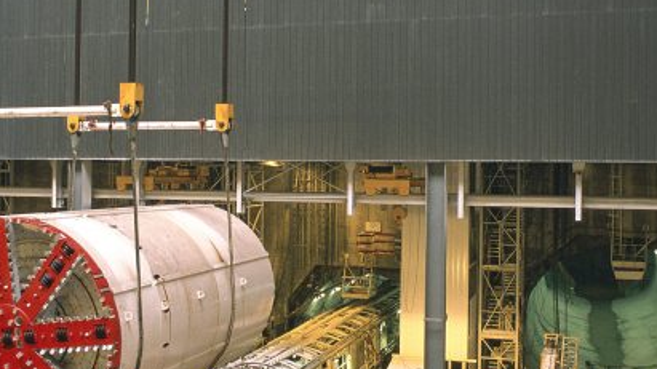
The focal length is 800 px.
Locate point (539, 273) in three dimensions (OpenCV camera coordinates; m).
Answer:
(7.00, 2.98, 27.29)

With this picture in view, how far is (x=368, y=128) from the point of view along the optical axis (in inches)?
707

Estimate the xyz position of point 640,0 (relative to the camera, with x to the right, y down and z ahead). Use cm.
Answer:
(631, -374, 1668)

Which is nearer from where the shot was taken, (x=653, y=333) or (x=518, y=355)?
(x=518, y=355)

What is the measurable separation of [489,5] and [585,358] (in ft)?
64.1

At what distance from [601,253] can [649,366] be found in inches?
182

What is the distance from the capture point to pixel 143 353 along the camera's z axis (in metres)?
9.76

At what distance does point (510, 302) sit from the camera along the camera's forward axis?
24024 mm

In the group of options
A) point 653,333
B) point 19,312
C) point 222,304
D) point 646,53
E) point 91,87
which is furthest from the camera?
point 653,333

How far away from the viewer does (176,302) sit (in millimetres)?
10609

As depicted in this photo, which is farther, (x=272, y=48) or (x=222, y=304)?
(x=272, y=48)

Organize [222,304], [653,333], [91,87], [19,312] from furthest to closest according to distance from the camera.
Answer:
1. [653,333]
2. [91,87]
3. [222,304]
4. [19,312]

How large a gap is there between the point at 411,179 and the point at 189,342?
10.0m

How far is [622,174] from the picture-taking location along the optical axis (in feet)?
80.5

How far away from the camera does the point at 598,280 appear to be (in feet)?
122

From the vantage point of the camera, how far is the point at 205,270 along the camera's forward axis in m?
11.7

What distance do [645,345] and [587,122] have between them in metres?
21.4

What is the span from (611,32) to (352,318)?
42.3 ft

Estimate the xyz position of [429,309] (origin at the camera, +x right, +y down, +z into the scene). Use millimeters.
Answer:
(2191, 2732, 17791)

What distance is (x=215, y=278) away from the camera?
11.9 meters

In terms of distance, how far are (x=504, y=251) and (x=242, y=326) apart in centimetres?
1356

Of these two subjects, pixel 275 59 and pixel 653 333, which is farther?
pixel 653 333

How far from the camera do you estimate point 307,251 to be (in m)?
32.3
